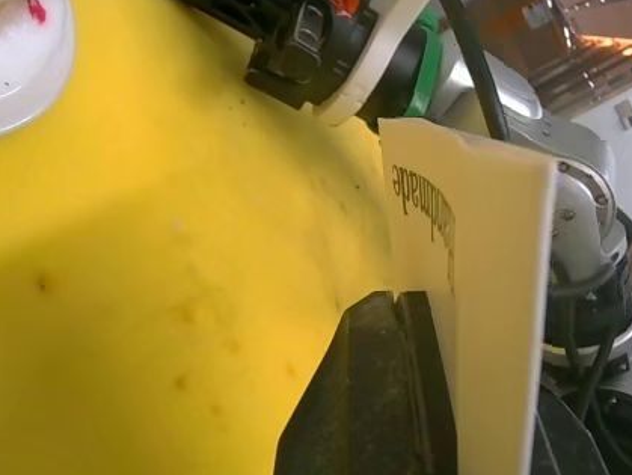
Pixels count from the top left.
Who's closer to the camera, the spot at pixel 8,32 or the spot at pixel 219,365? the spot at pixel 8,32
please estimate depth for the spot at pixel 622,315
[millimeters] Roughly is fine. roughly 276 mm
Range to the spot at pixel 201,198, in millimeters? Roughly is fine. roughly 199 mm
